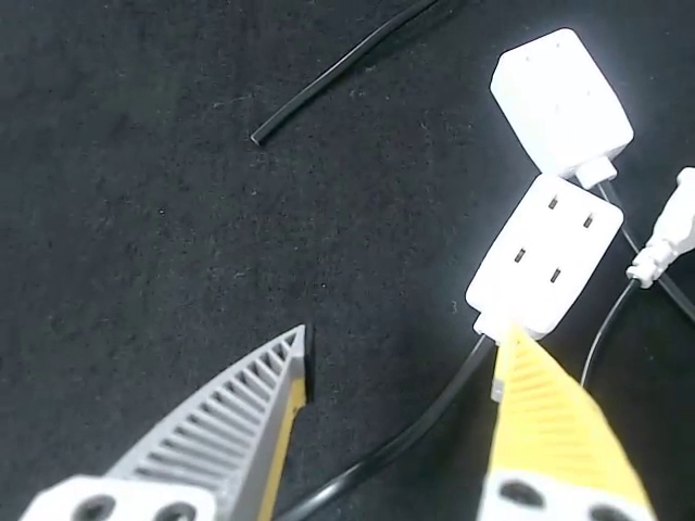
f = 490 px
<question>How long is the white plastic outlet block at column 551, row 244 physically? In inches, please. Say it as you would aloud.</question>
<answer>Two inches</answer>
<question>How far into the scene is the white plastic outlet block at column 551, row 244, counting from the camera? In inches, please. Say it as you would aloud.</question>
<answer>Six inches</answer>
